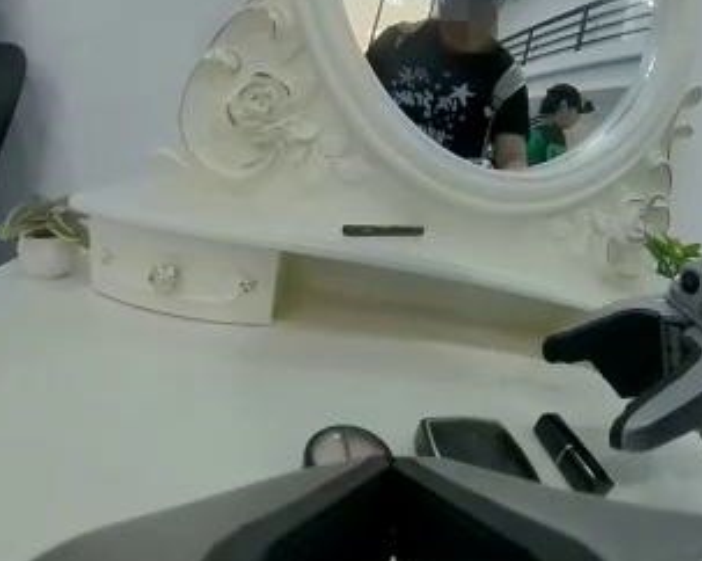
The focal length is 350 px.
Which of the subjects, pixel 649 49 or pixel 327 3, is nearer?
pixel 327 3

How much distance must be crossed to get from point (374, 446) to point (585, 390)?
272 mm

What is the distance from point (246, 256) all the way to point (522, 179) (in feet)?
1.024

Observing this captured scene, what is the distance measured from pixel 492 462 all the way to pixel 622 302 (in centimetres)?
16.4

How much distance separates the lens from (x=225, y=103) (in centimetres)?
33.5

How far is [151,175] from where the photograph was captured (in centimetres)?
35.8

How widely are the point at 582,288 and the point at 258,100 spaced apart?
0.463 meters

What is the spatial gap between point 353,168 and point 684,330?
336 mm

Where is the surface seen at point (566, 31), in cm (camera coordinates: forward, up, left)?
(365.9, 343.6, -285.8)

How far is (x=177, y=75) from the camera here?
15.41 inches

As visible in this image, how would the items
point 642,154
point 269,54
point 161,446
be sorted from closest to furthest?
1. point 161,446
2. point 269,54
3. point 642,154

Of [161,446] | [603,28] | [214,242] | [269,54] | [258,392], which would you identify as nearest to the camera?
[161,446]

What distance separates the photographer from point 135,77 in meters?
0.396

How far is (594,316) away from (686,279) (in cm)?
7.5

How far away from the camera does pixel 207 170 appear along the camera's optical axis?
0.360 m

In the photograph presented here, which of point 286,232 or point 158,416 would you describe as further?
point 286,232

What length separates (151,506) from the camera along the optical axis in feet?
0.454

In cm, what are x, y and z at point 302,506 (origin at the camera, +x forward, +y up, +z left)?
(7.3, -5.3, 1.2)

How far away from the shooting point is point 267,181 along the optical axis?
0.371m

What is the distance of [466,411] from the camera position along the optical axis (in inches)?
10.09

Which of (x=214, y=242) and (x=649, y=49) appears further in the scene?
(x=649, y=49)

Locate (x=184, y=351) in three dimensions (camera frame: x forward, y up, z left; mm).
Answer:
(253, -53, 127)

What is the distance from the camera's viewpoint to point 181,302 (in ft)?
0.935
